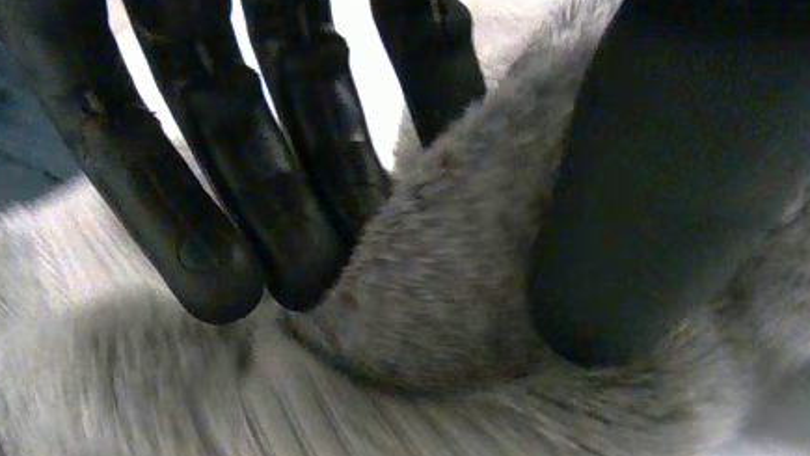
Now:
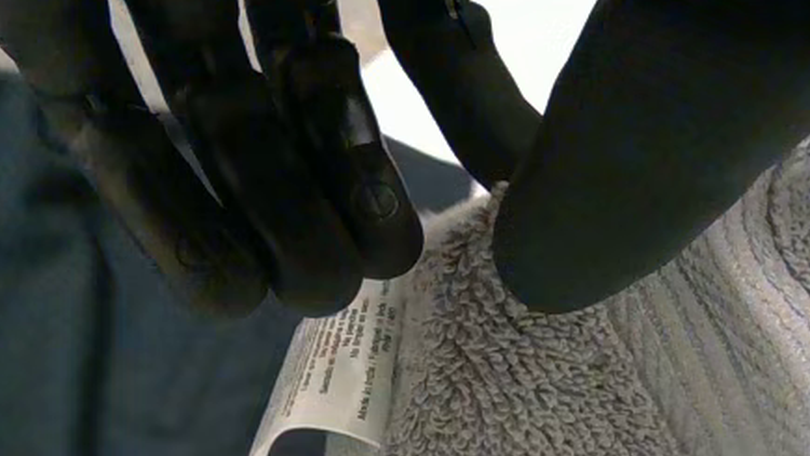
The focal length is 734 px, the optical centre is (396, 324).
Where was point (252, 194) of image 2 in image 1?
moved
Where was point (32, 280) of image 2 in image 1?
out of view
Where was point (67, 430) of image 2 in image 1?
out of view
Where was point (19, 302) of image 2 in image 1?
out of view
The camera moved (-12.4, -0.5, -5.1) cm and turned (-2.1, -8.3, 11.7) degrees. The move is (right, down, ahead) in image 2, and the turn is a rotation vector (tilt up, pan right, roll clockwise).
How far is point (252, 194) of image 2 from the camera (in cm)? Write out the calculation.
In image 1: it moved, so can't triangulate
Estimated depth ~ 11.6 cm
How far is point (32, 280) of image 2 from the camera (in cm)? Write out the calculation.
In image 1: out of view, so can't triangulate
Estimated depth ~ 27.5 cm
